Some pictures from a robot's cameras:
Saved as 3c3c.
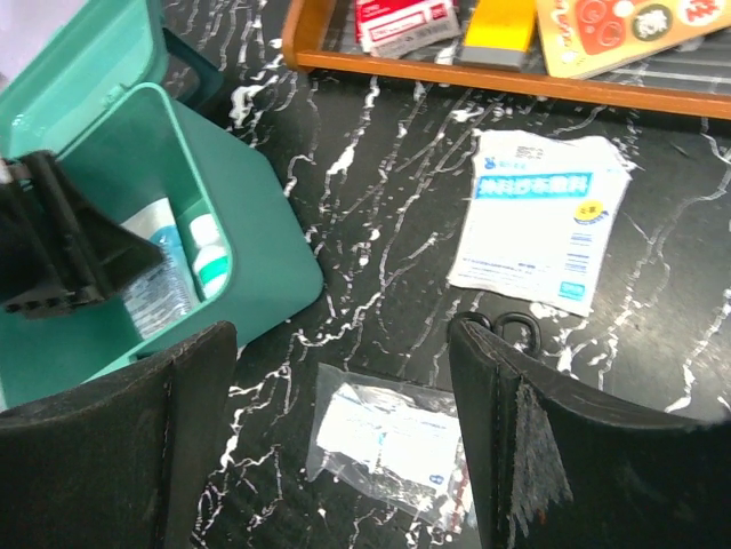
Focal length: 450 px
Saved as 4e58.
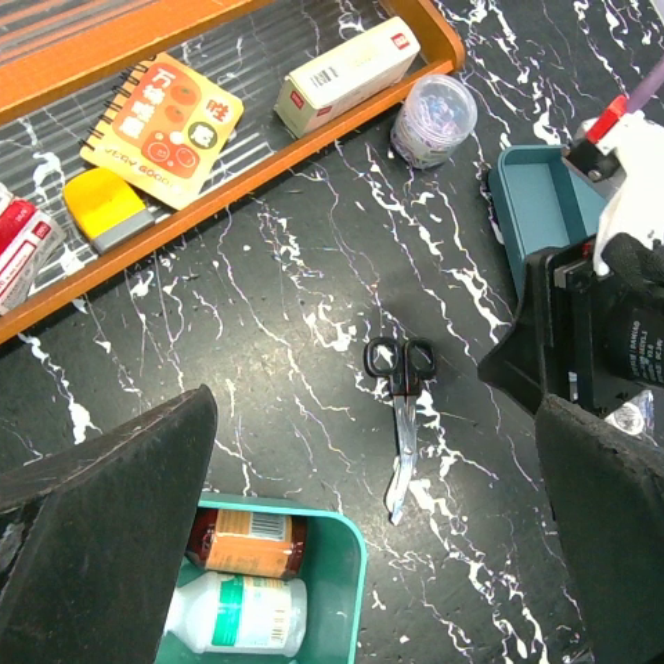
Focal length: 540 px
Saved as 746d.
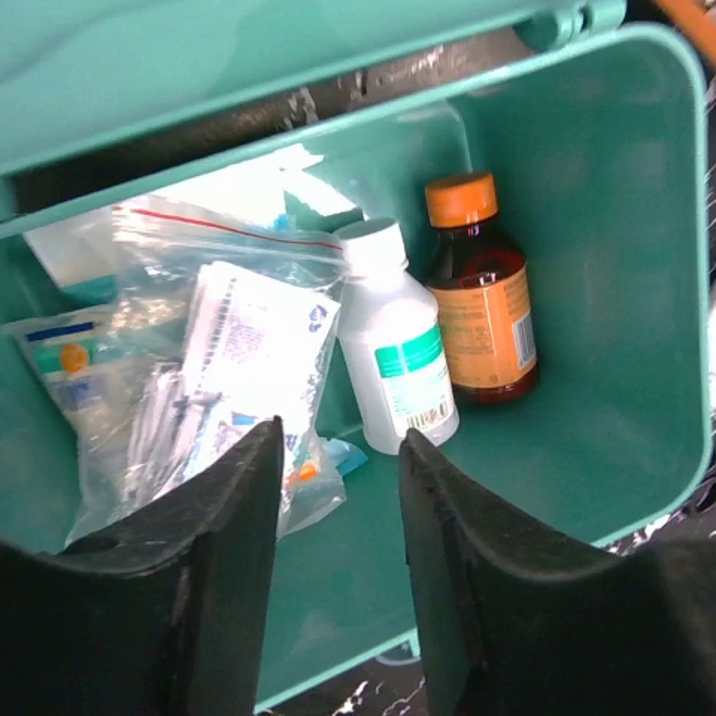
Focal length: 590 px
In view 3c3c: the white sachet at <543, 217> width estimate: 88 millimeters.
